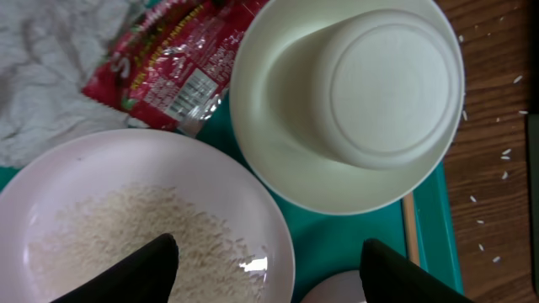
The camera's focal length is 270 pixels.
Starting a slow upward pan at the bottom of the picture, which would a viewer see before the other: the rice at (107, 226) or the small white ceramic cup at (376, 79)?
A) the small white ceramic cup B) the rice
B
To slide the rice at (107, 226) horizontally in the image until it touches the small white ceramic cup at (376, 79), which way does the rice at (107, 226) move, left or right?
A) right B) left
A
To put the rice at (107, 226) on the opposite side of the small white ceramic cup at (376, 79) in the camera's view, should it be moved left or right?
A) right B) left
A
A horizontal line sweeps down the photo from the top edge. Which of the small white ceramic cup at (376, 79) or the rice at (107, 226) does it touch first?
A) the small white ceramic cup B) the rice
A
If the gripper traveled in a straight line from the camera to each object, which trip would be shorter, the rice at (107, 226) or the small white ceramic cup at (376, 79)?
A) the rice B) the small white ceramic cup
B
